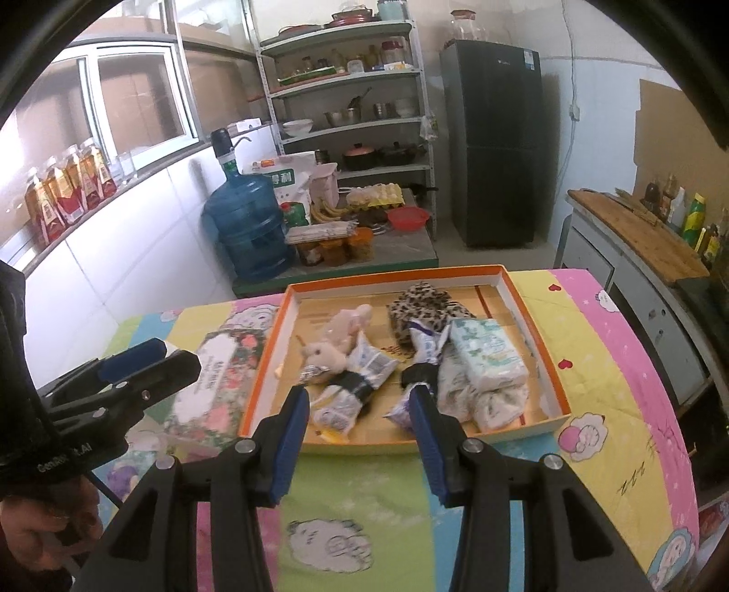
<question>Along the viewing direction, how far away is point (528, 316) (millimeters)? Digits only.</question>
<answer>275</answer>
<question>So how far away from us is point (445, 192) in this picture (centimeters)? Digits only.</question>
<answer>202.3</answer>
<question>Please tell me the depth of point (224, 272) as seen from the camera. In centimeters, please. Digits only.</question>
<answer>100.7</answer>
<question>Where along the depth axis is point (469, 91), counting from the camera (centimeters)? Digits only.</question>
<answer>112.5</answer>
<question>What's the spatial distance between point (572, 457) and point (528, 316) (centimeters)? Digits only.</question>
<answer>16.2</answer>
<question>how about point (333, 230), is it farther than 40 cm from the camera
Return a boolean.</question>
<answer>true</answer>
